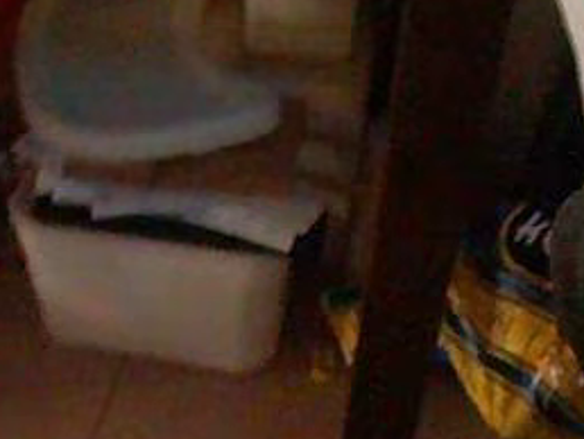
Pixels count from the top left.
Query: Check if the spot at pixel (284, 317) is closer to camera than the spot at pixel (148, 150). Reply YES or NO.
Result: NO
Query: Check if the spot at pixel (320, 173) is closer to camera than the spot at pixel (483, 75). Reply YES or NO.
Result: NO
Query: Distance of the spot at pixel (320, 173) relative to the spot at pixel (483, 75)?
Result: It comes to 41.5 cm.
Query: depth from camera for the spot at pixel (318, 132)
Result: Roughly 100.6 cm.
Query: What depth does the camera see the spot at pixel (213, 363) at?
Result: 105.1 cm from the camera.
